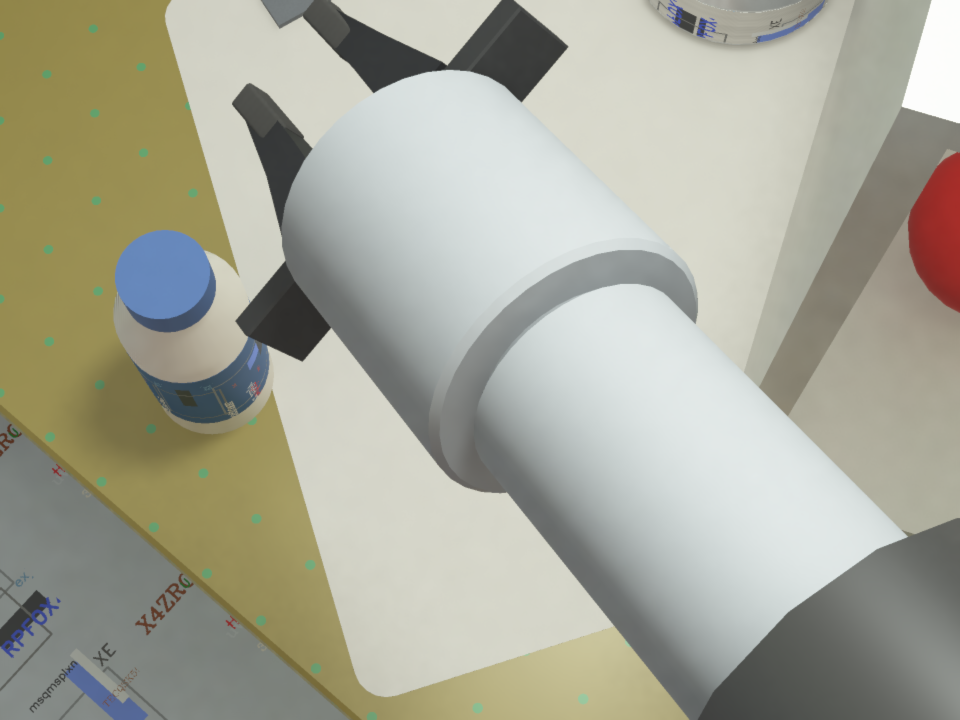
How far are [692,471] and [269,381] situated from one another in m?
0.388

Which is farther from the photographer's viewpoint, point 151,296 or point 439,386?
point 151,296

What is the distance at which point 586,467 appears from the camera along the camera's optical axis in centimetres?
28.1

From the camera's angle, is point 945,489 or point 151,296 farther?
point 945,489

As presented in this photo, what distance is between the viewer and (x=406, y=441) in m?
0.644

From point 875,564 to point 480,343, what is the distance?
0.277 ft

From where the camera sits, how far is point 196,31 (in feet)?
2.285

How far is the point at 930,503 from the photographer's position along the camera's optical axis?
62.4 cm

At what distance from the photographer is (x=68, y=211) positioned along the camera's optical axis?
2.208ft

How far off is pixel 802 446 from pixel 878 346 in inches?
14.81

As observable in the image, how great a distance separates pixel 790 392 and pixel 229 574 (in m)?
0.223

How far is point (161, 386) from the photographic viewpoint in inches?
23.36

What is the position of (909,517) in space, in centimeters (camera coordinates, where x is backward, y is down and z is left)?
(-62.2, 5.6, -15.3)

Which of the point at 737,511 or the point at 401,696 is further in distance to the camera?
the point at 401,696

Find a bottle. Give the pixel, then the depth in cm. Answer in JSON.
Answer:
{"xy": [190, 333], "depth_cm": 56.1}

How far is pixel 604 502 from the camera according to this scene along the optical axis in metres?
0.278

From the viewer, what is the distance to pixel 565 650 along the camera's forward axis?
621mm

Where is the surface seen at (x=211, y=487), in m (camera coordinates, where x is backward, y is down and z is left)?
(-0.639, 0.047, 0.099)
